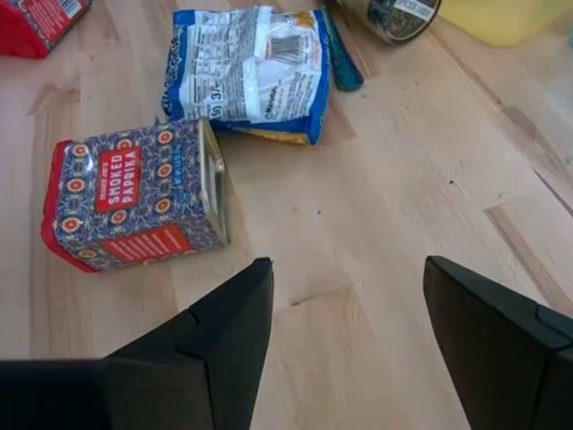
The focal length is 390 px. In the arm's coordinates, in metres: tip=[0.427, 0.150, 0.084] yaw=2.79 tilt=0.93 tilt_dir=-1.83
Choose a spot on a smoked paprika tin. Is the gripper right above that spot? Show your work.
Smoked paprika tin: pixel (135, 207)
Spot straight below the gripper: (366, 352)
Error right in the picture ≈ -0.105 m
Error up in the picture ≈ 0.059 m
Picture right, in the arm's axes = (cos(yaw), sin(yaw)) = (cos(2.79), sin(2.79)) = (-0.939, 0.344)
Picture up, in the arm's axes = (-sin(yaw), cos(yaw)) = (-0.344, -0.939)
Move = error right × picture right + error up × picture up = -0.105 × (-0.939, 0.344) + 0.059 × (-0.344, -0.939) = (0.078, -0.092) m
Goal = tip + move = (0.427, 0.150) + (0.078, -0.092) = (0.505, 0.058) m
Length of the move = √(0.078² + (-0.092)²) = 0.121 m
Lined up (within 0.02 m)? 0.121 ≥ 0.02, so no
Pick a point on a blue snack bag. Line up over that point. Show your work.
Blue snack bag: pixel (248, 60)
Spot straight below the gripper: (366, 352)
Error right in the picture ≈ -0.061 m
Error up in the picture ≈ 0.170 m
Picture right, in the arm's axes = (cos(yaw), sin(yaw)) = (cos(2.79), sin(2.79)) = (-0.939, 0.344)
Picture up, in the arm's axes = (-sin(yaw), cos(yaw)) = (-0.344, -0.939)
Move = error right × picture right + error up × picture up = -0.061 × (-0.939, 0.344) + 0.170 × (-0.344, -0.939) = (-0.001, -0.181) m
Goal = tip + move = (0.427, 0.150) + (-0.001, -0.181) = (0.426, -0.031) m
Length of the move = √((-0.001)² + (-0.181)²) = 0.181 m
Lined up to begin with (within 0.02 m)? 0.181 ≥ 0.02, so no
